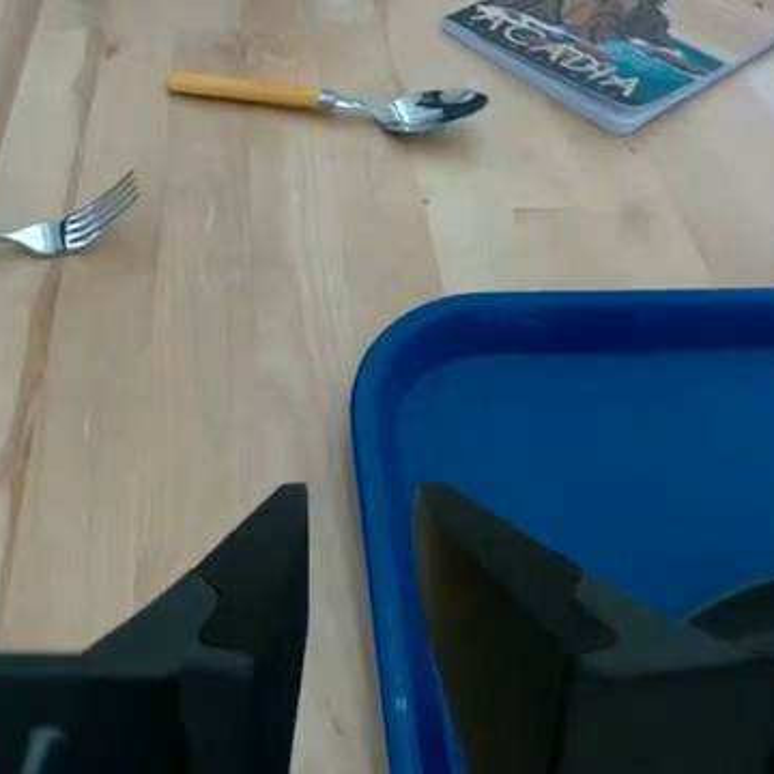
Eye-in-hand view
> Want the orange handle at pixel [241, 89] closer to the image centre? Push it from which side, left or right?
Left.
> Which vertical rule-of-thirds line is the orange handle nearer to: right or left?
Left.
